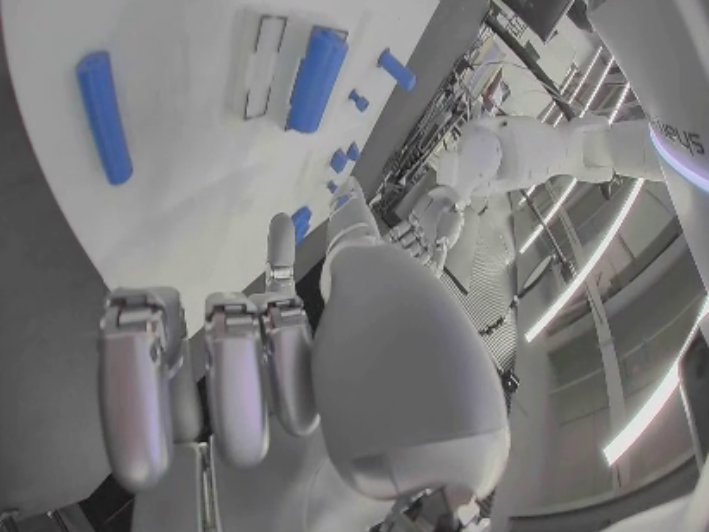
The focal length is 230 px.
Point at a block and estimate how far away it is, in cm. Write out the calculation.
Location: (314, 80)
Endpoints: (297, 130), (333, 29)
Size in pixels = sqrt((333 - 297)^2 + (130 - 29)^2) = 107 px
Actual size ≈ 6.3 cm
Depth = focal length * actual size / size in pixels = 230 * 6.3 / 107 = 13.5 cm
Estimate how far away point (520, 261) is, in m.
2.547
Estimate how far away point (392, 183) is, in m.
0.903
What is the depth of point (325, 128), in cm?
23.5
